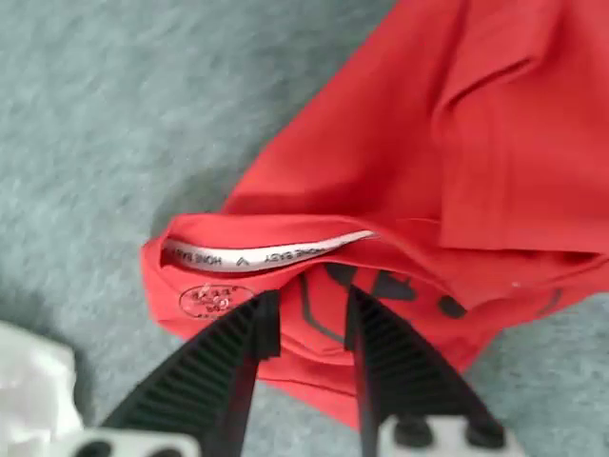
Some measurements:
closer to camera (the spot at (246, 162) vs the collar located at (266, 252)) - The collar located at (266, 252).
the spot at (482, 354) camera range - 0.215 m.
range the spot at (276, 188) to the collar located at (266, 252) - 0.026 m.
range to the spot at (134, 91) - 0.201 m.
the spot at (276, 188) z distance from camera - 0.173 m.
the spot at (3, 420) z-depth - 0.189 m.
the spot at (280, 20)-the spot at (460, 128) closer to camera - The spot at (460, 128).
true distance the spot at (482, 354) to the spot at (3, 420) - 0.225 m.
